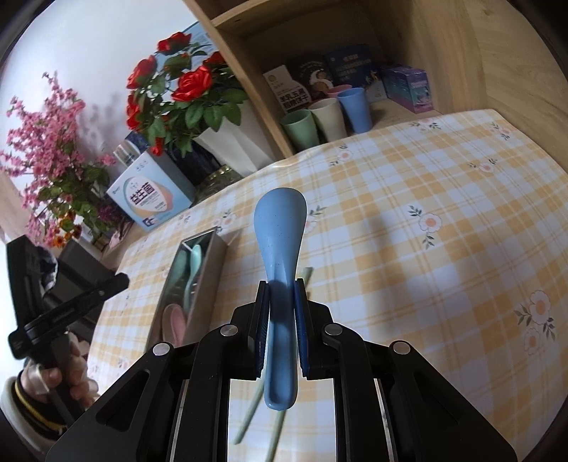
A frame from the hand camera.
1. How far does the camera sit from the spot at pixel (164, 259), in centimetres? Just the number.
46.4
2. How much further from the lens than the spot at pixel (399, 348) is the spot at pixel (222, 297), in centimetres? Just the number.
23.7
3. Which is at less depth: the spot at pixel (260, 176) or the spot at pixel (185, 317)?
spot at pixel (185, 317)
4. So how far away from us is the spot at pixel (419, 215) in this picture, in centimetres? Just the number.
23.3
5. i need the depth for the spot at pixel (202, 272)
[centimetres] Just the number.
29.3
